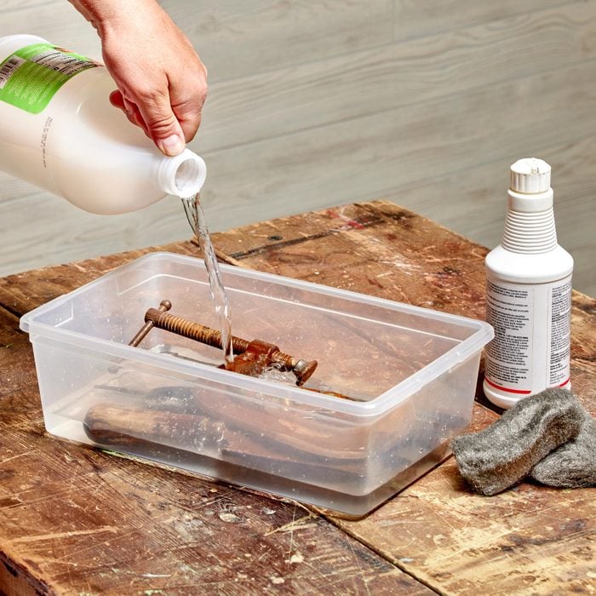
The real-world length of the plastic bin rim comes to approximately 34 centimetres.
From one end to the other, the clear plastic bin seen at (245,409) is roughly 34 centimetres.
Tip to tip, the white spray bottle seen at (528,293) measures about 19 centimetres.
